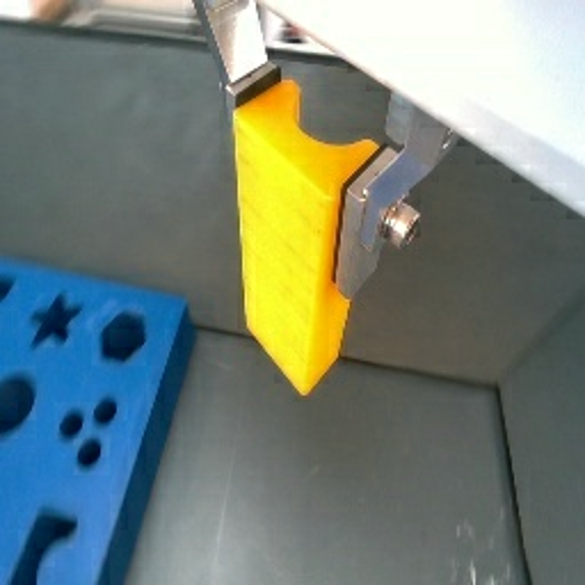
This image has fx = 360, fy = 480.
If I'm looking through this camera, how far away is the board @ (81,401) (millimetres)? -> 295 millimetres, roughly.
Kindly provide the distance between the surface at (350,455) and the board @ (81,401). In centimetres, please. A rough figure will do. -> Roughly 24 centimetres in a straight line.
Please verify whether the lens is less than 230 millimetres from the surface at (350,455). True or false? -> False.
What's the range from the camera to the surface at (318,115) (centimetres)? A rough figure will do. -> It's 33 centimetres away.
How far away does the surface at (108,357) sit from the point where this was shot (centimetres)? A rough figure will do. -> Looks like 33 centimetres.
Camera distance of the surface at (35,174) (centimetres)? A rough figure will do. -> The surface at (35,174) sits about 37 centimetres away.
